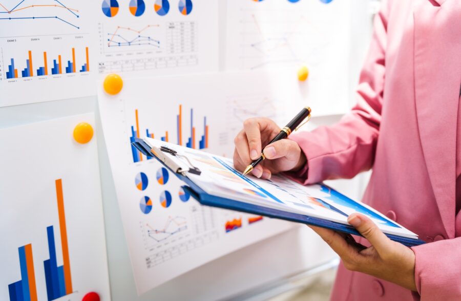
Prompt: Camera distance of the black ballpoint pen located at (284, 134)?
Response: It's about 26.3 inches away.

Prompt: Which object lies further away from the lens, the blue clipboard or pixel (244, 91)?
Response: I'd go with pixel (244, 91).

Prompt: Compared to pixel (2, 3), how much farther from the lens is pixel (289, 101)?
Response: It's 11.1 inches farther away.

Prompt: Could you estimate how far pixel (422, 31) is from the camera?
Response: The depth is 26.1 inches.

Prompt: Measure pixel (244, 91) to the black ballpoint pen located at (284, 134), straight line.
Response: 6.5 inches

